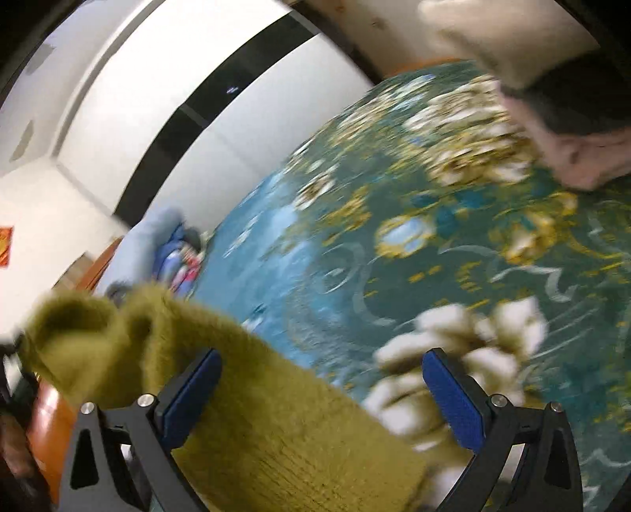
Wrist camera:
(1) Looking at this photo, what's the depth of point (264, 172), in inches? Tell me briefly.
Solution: Seen from the camera, point (264, 172) lies at a depth of 62.3 inches.
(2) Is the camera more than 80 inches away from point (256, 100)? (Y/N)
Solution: N
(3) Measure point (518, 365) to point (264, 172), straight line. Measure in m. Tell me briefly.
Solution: The direct distance between point (518, 365) and point (264, 172) works out to 1.751 meters.
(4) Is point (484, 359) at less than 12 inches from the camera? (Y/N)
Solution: Y
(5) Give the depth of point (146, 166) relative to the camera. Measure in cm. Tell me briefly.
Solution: The distance from the camera to point (146, 166) is 132.8 centimeters.
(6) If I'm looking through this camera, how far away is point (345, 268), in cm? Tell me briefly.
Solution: From the lens, point (345, 268) is about 31.6 centimeters away.
